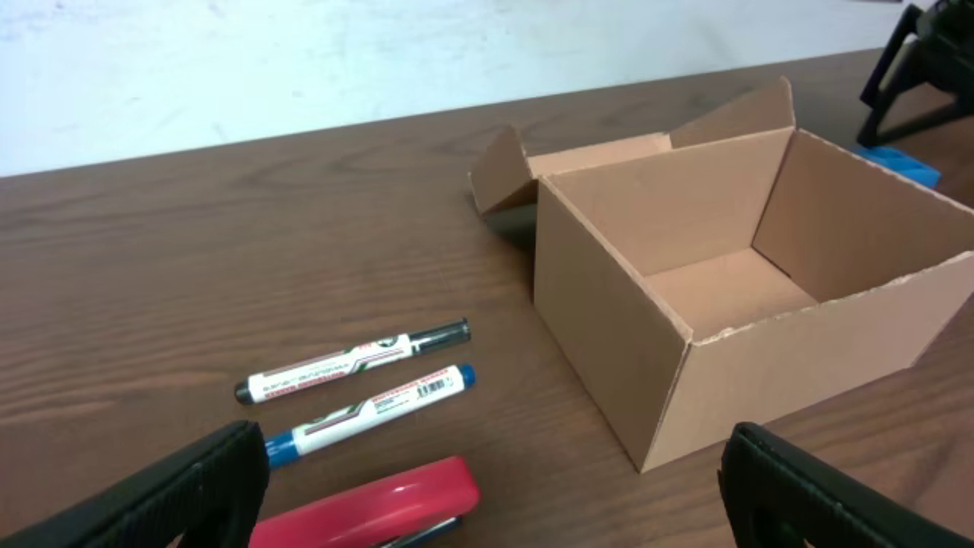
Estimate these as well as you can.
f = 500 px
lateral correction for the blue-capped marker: Left.
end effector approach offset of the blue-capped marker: 15 cm.
